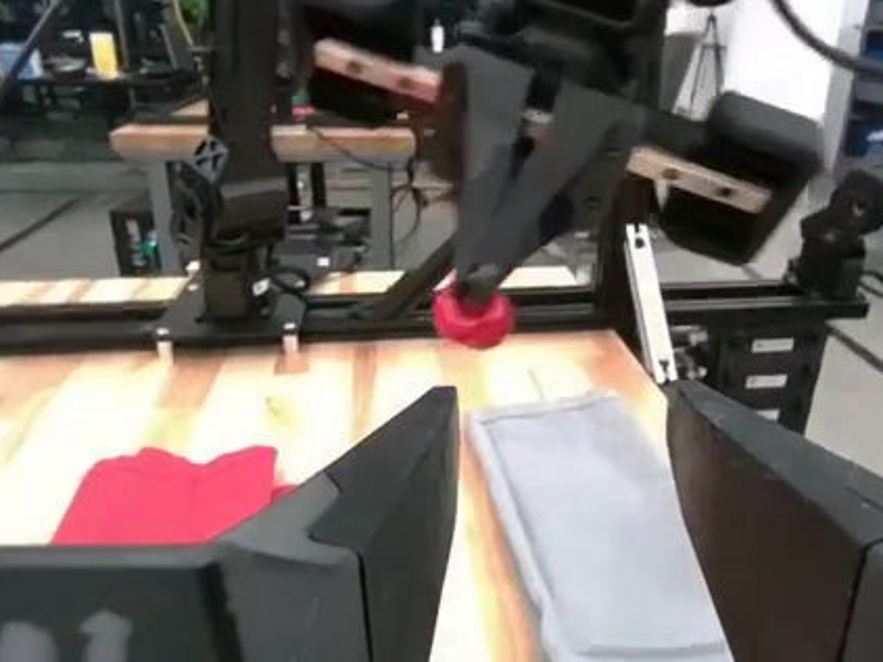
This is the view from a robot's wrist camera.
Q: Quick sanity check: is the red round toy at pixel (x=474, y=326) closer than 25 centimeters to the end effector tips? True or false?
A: true
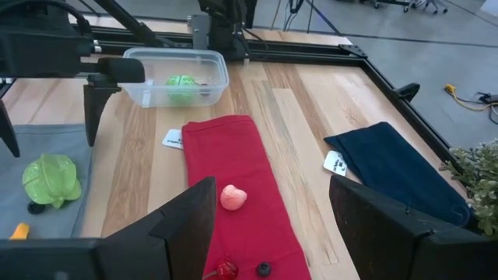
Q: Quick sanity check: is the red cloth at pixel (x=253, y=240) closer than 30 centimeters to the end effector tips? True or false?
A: true
